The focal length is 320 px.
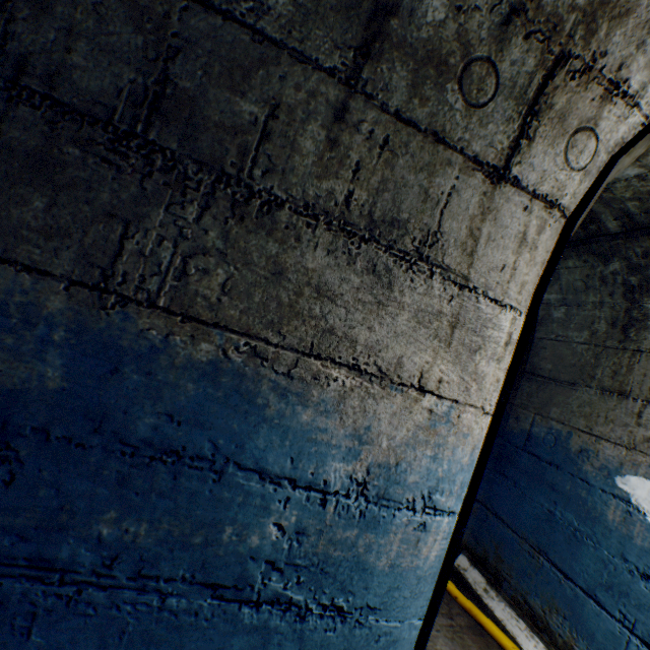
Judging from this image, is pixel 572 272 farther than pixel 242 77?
Yes

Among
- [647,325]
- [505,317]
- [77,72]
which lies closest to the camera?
[77,72]

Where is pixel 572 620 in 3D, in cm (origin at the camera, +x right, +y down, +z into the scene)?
(163, 194, 214)

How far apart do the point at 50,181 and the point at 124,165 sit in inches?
5.8

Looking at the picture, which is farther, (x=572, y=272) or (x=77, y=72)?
(x=572, y=272)

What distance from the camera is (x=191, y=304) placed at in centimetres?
77

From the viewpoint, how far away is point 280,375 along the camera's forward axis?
834 mm

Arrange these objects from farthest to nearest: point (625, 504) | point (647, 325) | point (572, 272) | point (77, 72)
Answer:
1. point (572, 272)
2. point (647, 325)
3. point (625, 504)
4. point (77, 72)

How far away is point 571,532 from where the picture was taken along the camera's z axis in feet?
7.55

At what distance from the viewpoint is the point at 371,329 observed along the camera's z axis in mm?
888

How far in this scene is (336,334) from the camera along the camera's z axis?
86 centimetres

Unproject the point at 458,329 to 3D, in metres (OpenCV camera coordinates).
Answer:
(0.39, 0.01, 0.96)

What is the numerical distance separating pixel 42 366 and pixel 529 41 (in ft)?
4.64

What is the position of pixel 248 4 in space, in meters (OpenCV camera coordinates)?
(-0.17, -0.72, 0.73)

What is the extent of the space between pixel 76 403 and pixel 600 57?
1.58m

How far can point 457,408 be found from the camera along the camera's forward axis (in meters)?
0.98

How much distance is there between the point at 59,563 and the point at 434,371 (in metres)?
1.03

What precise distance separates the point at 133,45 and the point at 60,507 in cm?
103

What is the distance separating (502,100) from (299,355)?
0.89m

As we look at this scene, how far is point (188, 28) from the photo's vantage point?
28.2 inches

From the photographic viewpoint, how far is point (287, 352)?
83 centimetres

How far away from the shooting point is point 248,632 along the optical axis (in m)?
0.86

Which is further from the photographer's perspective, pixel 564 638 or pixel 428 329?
pixel 564 638
